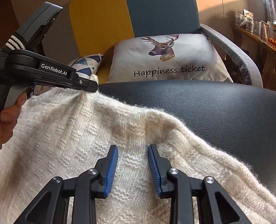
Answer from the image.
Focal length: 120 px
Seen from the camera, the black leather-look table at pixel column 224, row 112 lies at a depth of 13.7 cm.
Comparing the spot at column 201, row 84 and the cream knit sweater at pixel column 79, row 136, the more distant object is the spot at column 201, row 84.
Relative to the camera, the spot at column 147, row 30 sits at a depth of 54.1 cm.
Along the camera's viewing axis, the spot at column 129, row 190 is 9.3 cm out.
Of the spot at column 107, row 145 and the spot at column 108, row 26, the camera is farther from the spot at column 108, row 26.
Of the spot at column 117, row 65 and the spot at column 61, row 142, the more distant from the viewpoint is the spot at column 117, row 65.
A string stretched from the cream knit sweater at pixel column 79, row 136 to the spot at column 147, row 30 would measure 62.4 cm.
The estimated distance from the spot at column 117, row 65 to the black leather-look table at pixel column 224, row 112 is 44.2 cm.
